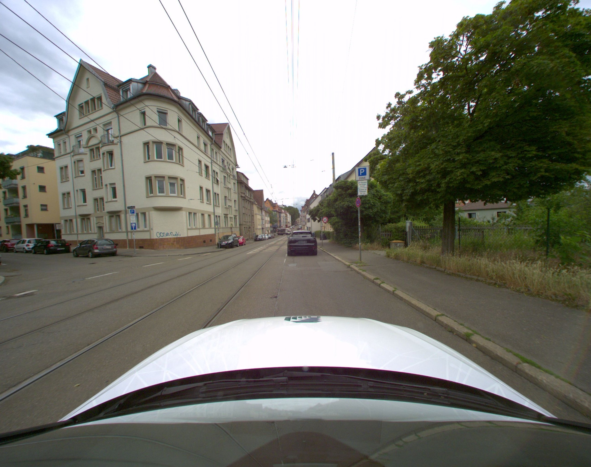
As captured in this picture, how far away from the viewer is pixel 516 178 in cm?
490

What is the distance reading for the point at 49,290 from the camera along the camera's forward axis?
24.8 ft

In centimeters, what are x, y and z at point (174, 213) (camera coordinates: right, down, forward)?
(-1265, -183, 2226)

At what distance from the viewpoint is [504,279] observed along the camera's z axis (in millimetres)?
5065

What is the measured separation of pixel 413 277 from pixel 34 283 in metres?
14.1

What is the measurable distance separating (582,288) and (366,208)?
458 inches

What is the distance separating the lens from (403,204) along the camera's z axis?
6853 mm

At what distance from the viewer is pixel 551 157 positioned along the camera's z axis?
492 centimetres

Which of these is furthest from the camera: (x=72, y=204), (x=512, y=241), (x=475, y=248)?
(x=72, y=204)

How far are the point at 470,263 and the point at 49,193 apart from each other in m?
51.3

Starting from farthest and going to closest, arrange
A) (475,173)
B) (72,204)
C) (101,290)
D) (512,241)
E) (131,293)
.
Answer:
(72,204) > (512,241) > (101,290) > (131,293) > (475,173)

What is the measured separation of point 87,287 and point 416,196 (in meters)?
11.0

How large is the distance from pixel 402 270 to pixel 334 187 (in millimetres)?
9495

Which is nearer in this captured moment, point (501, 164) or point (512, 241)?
point (501, 164)

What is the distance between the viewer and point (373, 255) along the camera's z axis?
39.7ft

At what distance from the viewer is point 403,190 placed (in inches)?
271

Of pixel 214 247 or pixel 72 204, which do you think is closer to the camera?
pixel 214 247

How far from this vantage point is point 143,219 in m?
22.3

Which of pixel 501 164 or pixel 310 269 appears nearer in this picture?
pixel 501 164

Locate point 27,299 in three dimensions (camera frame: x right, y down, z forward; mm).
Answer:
(-7890, 1938, 6403)

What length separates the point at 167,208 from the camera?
2175cm

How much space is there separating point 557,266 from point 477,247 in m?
2.53

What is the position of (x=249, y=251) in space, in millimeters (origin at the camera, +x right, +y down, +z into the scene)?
(-4497, 1683, 19917)
